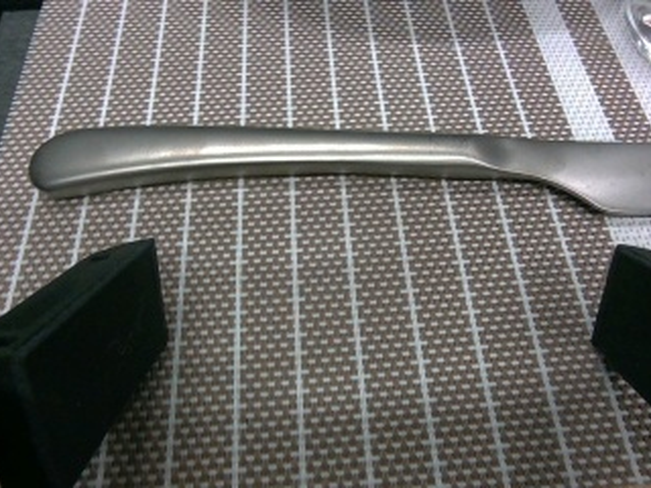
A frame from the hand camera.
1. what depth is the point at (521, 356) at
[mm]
That's 93 millimeters.
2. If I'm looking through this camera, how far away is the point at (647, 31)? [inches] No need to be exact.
5 inches or so.
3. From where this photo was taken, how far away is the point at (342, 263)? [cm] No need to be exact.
The camera is 10 centimeters from the point at (342, 263).
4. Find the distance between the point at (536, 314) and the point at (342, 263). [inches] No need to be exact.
About 2 inches apart.
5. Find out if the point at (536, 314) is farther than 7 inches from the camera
No
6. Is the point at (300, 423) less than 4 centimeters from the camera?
No
